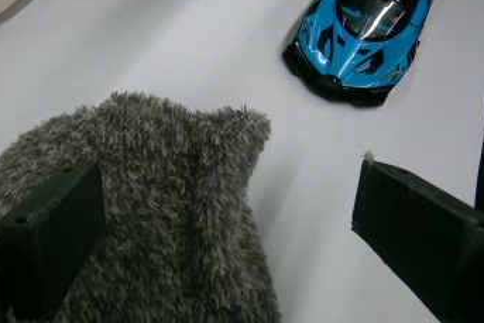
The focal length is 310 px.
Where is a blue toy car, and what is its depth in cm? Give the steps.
Location: (350, 52)
Endpoints: (311, 5), (414, 57)
Span in the image = √((414 − 311)² + (57 − 5)²) = 115 px
True span ≈ 6.8 cm
Depth = focal length × true span ÷ span in the image = 310 × 6.8 ÷ 115 = 18.3 cm
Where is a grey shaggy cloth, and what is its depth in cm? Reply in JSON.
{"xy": [175, 270], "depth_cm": 11.8}
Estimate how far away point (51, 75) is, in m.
0.18
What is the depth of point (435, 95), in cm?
19.4
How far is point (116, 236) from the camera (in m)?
0.11
